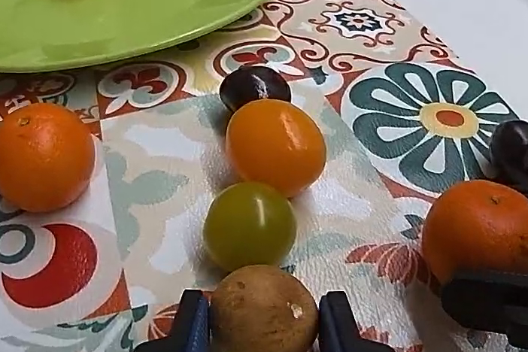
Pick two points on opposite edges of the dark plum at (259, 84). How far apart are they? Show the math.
Real size: about 2.7 cm
Opposite edges: (218, 92), (286, 80)
Size in pixels = sqrt((286 - 218)^2 + (92 - 80)^2) = 69 px
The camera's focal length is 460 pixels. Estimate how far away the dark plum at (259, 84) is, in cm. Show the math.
Depth = focal length * real size / size in pixels = 460 * 2.7 / 69 = 18.0 cm
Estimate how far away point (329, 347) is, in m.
0.098
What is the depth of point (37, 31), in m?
0.227
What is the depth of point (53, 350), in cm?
12.0
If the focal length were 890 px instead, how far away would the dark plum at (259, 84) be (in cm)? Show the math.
Depth = focal length * real size / size in pixels = 890 * 2.7 / 69 = 34.8 cm
